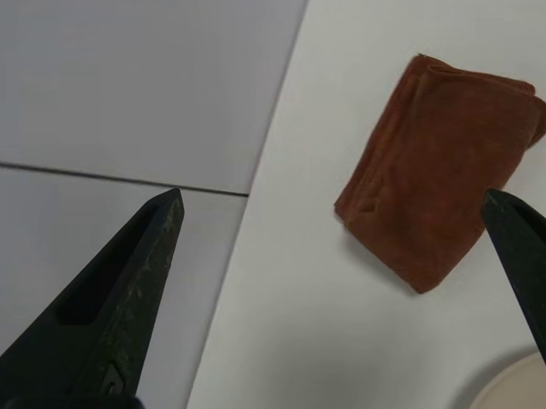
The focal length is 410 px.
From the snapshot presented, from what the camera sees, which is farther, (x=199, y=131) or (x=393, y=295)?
(x=199, y=131)

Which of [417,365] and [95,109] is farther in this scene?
[95,109]

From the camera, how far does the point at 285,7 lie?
40.6 centimetres

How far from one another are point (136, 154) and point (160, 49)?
0.10 metres

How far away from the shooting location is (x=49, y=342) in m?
0.07

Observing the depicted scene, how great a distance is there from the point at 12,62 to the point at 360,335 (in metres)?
0.37

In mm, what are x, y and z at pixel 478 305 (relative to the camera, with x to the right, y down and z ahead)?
(154, 75, 294)

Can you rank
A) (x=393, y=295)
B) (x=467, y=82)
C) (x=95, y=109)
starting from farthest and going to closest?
1. (x=95, y=109)
2. (x=393, y=295)
3. (x=467, y=82)

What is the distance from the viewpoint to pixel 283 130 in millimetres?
406

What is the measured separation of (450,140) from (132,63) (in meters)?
0.29

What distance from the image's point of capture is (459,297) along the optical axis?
11.94 inches

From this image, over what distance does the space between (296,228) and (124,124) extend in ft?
0.63

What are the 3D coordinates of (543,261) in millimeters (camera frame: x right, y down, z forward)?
(60, 13, 87)

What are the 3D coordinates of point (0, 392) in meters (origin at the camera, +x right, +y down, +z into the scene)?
(-0.041, 0.028, 0.063)

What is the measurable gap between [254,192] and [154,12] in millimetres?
193

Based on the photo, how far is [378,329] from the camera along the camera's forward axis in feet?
1.11

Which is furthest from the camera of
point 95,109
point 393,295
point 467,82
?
point 95,109

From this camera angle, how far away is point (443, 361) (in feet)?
1.00

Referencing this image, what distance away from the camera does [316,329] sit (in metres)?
0.37

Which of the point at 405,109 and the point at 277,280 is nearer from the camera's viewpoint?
the point at 405,109

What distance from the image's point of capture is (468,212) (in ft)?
0.91

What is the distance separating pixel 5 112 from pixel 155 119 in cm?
12.2

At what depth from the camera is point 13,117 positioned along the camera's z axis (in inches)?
14.32
